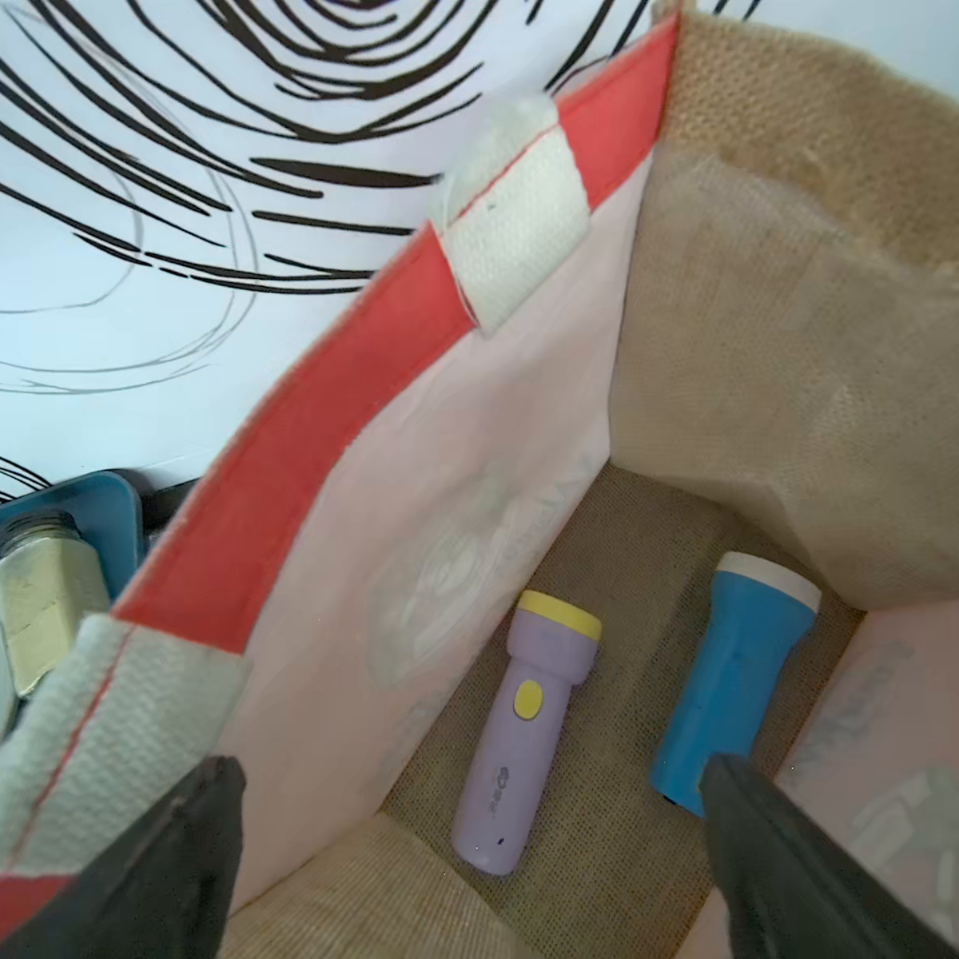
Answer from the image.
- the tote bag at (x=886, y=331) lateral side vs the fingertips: Right.
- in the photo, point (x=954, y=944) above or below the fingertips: Below.
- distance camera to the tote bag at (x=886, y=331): 5.7 in.
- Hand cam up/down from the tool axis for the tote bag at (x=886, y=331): Up.
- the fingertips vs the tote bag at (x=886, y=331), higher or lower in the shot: Lower.
